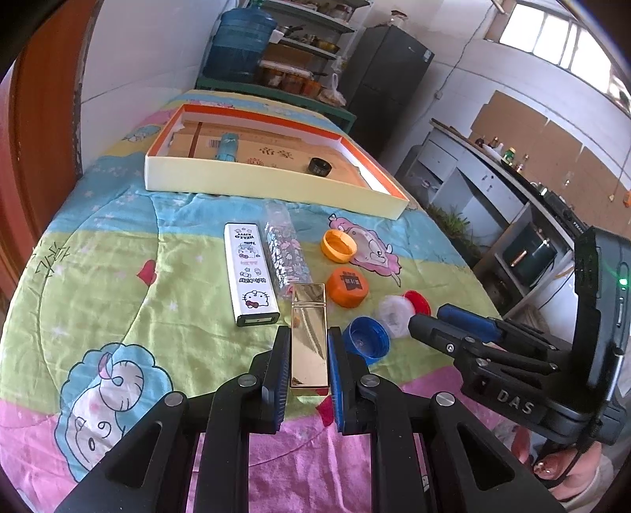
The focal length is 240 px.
**Determine whether the spot at x=134, y=212 or the spot at x=450, y=295 is closer to the camera.**
It's the spot at x=134, y=212.

**the depth at the spot at x=444, y=182?**
I'd estimate 4.2 feet.

**what's the real distance the spot at x=134, y=212 to the spot at x=413, y=148**
Approximately 6.9 feet.

**distance from the spot at x=412, y=130 to the spot at x=444, y=182?**
Roughly 3.8 feet.

**From this vantage point, how far off is the spot at x=412, y=130?**
Somewhere near 6.6 feet.

**the depth at the spot at x=392, y=271?**
About 0.7 feet from the camera.

**Which is the far one, the spot at x=376, y=147 or the spot at x=413, y=148?**
The spot at x=376, y=147.

